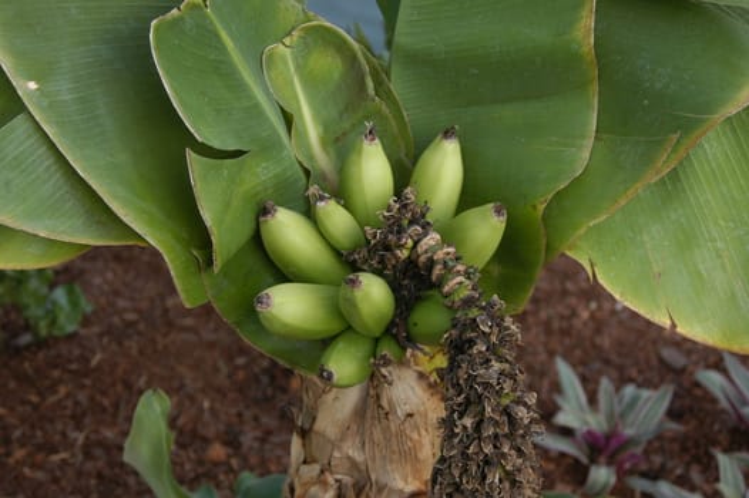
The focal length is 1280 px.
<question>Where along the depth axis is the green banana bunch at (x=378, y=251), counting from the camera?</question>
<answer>4.1ft.</answer>
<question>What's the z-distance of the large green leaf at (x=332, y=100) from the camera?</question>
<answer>4.4ft.</answer>
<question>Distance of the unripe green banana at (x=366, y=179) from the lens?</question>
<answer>4.2ft.</answer>
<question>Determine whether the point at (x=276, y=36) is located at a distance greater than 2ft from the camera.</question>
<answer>Yes.</answer>
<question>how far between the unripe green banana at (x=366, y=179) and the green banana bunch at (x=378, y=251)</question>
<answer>0.3ft.</answer>
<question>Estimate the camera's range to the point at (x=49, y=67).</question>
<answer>4.2ft.</answer>
